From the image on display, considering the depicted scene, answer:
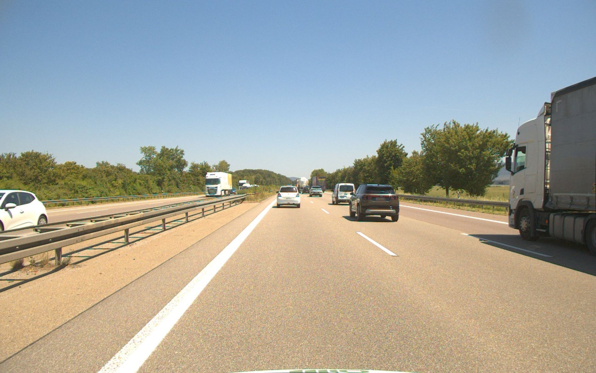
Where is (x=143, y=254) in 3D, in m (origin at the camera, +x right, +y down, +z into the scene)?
(-3.54, 1.50, 11.14)

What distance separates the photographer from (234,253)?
11.4m

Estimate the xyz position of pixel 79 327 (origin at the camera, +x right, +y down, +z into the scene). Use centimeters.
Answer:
(-240, 147, 539)

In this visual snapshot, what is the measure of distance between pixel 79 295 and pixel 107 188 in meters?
67.5

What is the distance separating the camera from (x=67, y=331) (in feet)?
17.2

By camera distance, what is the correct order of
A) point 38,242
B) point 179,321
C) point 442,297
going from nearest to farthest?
1. point 179,321
2. point 442,297
3. point 38,242

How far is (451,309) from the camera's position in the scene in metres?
6.41

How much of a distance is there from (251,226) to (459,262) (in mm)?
10157

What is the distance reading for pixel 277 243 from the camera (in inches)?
537

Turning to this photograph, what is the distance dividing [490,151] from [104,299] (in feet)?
154

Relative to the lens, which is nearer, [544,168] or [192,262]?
[192,262]

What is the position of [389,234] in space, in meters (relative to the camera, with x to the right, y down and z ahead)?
(2.82, 1.59, 16.35)

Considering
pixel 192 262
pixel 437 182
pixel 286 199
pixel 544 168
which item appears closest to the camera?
pixel 192 262

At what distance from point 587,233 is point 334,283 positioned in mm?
7924

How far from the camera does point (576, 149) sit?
12820 millimetres

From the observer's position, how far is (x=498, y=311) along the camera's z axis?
639 centimetres

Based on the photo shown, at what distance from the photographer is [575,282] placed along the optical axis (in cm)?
833

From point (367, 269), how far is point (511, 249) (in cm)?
533

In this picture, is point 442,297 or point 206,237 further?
point 206,237

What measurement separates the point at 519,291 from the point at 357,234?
350 inches

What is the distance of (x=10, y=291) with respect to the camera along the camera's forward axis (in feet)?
23.7

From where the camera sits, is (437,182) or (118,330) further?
(437,182)

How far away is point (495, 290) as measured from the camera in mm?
7735
